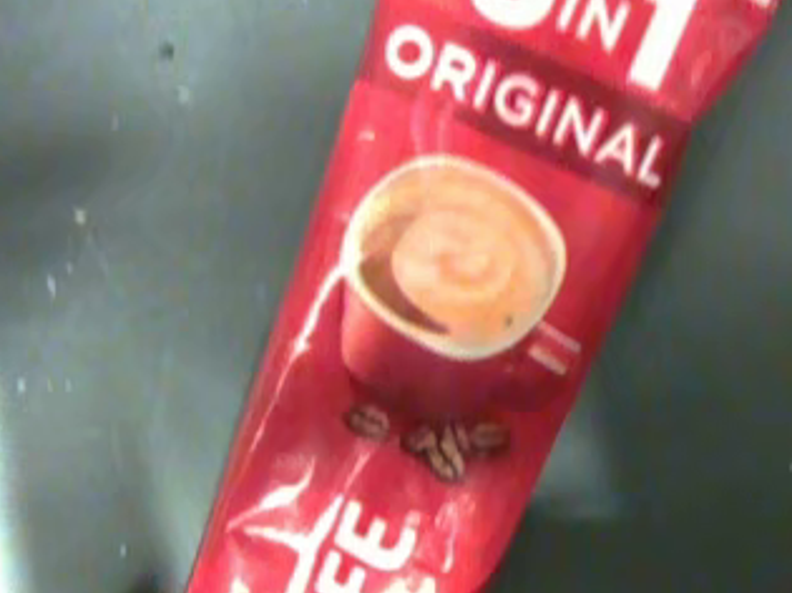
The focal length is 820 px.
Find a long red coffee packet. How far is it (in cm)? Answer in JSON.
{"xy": [564, 38], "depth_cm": 7.0}
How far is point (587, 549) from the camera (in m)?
0.09
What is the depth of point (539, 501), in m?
0.09
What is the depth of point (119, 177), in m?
0.08
